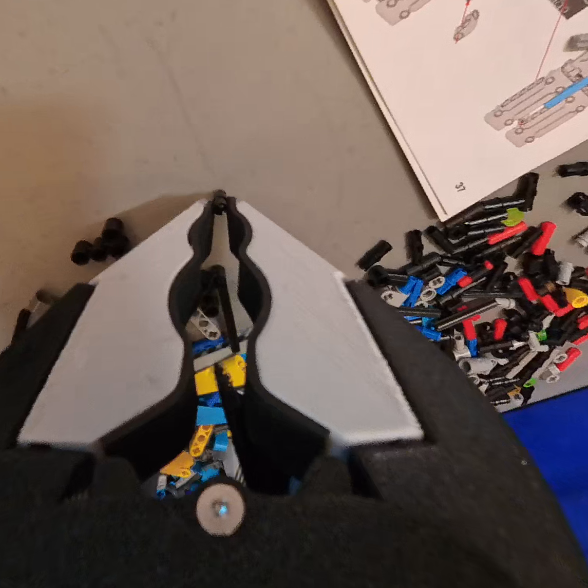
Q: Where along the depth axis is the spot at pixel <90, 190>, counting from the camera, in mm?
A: 147 millimeters
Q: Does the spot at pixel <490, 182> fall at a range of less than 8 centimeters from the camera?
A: no
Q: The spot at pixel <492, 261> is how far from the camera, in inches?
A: 8.2 inches
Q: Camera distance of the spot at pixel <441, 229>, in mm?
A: 192 millimeters
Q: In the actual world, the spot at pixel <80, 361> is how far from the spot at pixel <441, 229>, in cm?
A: 16.3 centimeters
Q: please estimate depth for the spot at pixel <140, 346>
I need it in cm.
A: 7.7 centimeters
